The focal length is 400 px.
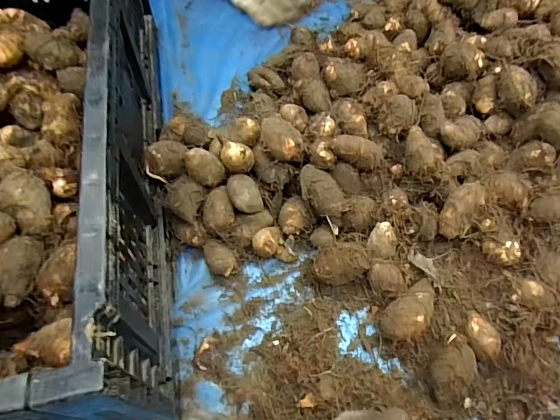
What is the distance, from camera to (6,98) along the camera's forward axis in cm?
44.3

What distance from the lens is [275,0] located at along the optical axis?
64.6 centimetres

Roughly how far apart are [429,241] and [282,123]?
0.208 m

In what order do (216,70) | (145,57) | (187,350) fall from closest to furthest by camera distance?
(187,350)
(145,57)
(216,70)

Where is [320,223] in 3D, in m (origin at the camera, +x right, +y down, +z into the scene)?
(0.047, 0.015, 0.452)

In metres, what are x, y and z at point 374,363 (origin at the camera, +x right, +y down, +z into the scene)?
(0.095, 0.154, 0.393)

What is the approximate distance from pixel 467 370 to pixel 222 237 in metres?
0.278

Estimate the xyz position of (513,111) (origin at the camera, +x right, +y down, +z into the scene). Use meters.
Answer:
(0.278, -0.118, 0.454)

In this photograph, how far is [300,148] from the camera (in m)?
0.433

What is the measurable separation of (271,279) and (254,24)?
1.449 feet

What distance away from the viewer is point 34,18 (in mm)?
588

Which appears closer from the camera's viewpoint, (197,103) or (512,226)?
(512,226)

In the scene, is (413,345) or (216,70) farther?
(216,70)

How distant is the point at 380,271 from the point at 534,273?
16.1 cm

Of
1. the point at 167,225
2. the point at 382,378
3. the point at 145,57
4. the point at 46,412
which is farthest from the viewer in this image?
the point at 145,57

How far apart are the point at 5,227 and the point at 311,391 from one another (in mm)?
309

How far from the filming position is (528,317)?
14.68 inches

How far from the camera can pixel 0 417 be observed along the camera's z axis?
19.9 centimetres

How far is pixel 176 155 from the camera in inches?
17.83

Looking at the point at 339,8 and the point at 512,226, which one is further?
the point at 339,8

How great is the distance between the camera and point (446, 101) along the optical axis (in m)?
0.496

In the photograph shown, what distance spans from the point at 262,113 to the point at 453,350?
33.1 centimetres

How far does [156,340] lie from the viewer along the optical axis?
377 mm
